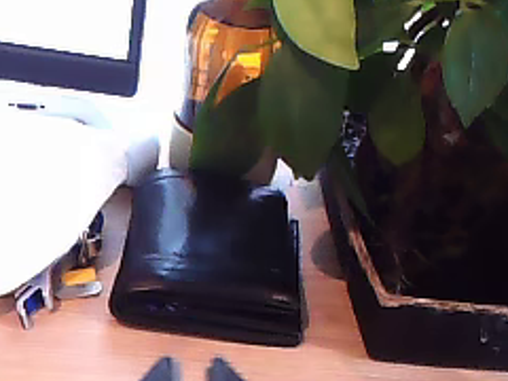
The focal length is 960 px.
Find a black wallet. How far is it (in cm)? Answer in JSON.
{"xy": [212, 242], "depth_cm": 49.6}
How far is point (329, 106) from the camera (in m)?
0.42
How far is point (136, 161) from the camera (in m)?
0.54
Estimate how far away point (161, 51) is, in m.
0.62
